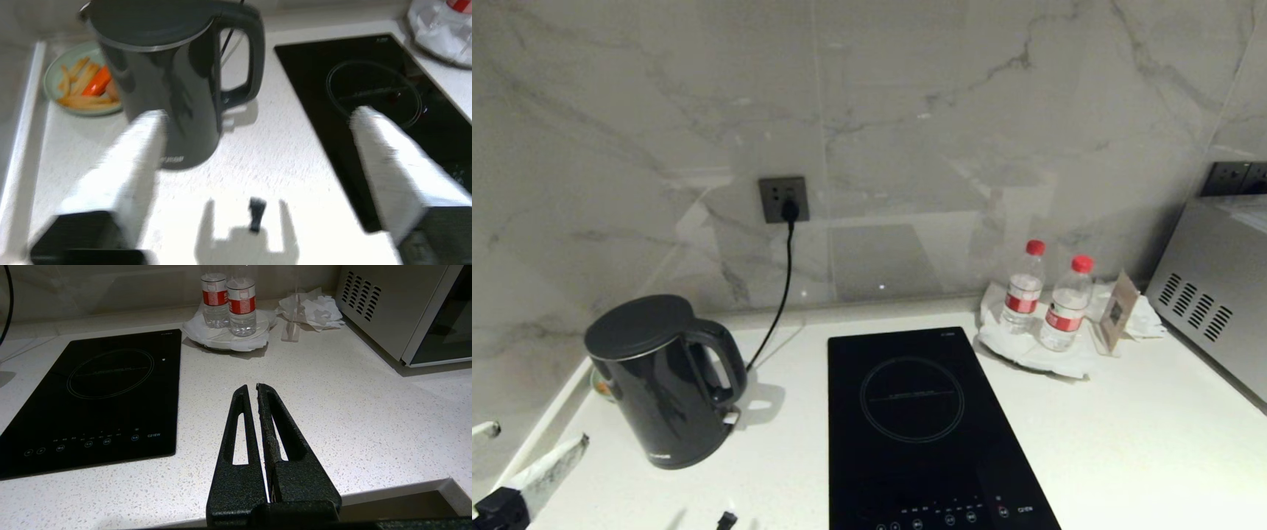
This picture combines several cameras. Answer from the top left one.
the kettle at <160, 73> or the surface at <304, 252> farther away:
the surface at <304, 252>
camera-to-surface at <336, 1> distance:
66 centimetres
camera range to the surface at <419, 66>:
62 centimetres
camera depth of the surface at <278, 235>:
40 centimetres
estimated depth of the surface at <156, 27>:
27 centimetres
